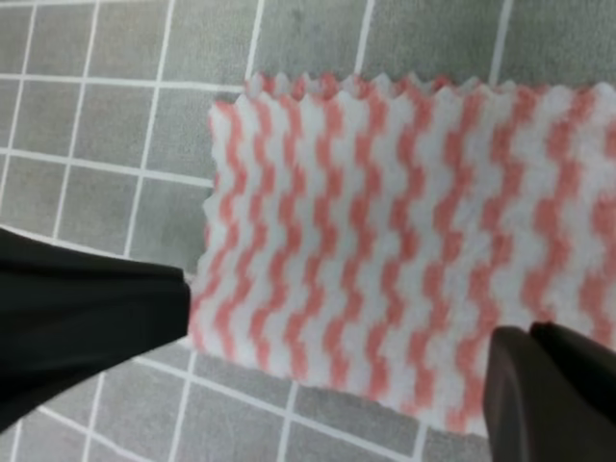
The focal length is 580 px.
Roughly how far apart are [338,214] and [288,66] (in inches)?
2.46

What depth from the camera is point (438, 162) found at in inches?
7.45

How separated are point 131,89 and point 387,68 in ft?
0.402

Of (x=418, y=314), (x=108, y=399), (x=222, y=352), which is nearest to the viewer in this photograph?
(x=418, y=314)

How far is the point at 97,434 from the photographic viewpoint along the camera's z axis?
0.256 metres

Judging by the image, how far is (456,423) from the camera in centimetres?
17.9

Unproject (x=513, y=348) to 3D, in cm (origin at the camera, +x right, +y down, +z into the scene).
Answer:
(3.5, 1.6, 9.6)

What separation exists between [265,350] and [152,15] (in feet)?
0.518

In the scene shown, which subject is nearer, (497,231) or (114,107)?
(497,231)

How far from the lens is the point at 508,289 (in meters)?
0.176

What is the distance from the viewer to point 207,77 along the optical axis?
0.243 meters

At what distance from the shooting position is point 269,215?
219 millimetres

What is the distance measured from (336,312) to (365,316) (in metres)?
0.011

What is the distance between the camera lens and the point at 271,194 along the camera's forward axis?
22.0cm

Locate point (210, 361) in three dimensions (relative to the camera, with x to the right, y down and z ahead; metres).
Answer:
(-0.034, 0.044, 0.228)

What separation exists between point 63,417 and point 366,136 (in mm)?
187

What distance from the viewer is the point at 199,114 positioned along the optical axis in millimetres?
243

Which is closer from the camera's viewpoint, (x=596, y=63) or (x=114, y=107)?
(x=596, y=63)

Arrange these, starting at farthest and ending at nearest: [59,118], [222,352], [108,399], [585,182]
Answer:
[59,118] > [108,399] > [222,352] > [585,182]

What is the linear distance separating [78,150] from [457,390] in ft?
0.666

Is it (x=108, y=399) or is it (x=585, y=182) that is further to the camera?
(x=108, y=399)

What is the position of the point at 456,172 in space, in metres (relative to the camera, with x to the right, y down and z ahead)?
(0.051, -0.024, 0.186)

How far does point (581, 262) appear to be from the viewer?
16.7cm
